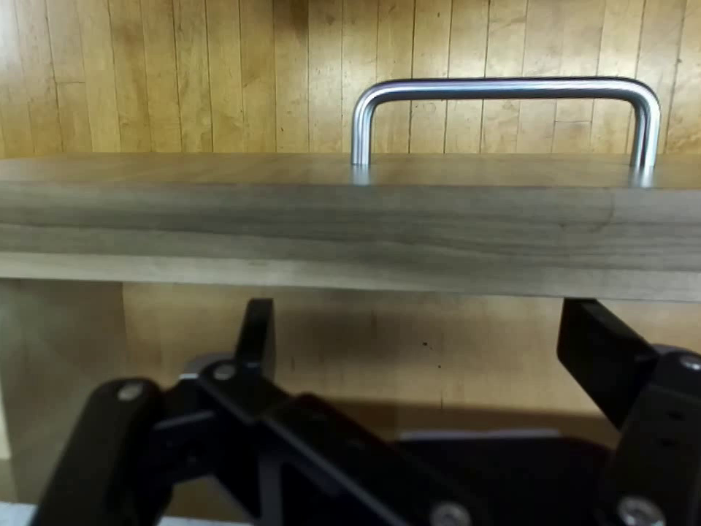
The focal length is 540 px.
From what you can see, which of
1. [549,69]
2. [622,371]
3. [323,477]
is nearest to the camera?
[323,477]

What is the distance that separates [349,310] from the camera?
0.260 meters

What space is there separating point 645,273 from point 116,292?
216 millimetres

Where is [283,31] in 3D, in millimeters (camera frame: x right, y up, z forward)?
(-112, 385, 885)

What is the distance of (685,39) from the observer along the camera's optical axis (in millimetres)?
845

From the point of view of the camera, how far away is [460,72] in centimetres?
87.5

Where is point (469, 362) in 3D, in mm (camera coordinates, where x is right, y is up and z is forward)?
(57, -48, 264)

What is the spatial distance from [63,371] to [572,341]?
0.187m

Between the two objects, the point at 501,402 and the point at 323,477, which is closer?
the point at 323,477

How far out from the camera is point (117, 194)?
14.0 centimetres

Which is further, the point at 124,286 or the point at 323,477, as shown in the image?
the point at 124,286

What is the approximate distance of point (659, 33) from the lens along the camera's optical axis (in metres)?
0.846

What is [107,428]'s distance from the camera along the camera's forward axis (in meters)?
0.095

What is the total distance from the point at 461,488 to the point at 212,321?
0.662ft

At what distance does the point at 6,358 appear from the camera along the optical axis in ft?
0.576

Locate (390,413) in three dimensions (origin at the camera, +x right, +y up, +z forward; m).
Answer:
(0.020, -0.076, 0.271)

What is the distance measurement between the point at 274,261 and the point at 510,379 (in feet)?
0.536

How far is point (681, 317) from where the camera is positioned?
0.254 meters

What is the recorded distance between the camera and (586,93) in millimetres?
196

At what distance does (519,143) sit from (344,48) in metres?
0.324

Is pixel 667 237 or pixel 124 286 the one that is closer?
pixel 667 237

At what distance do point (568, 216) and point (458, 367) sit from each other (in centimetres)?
14.1

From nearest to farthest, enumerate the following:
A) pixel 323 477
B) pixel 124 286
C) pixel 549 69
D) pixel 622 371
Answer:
pixel 323 477 < pixel 622 371 < pixel 124 286 < pixel 549 69
